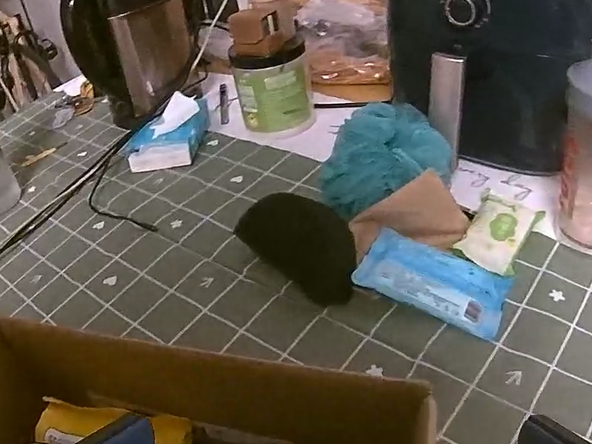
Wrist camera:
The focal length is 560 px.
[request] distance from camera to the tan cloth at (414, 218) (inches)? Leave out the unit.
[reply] 18.9
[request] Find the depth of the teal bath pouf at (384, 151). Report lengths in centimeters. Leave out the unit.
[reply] 48.1
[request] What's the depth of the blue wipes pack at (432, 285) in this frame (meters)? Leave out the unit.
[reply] 0.443
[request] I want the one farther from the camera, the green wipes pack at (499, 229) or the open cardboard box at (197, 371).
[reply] green wipes pack
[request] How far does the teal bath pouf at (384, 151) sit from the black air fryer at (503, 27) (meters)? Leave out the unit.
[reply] 0.163
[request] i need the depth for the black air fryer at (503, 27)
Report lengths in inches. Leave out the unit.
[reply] 18.1
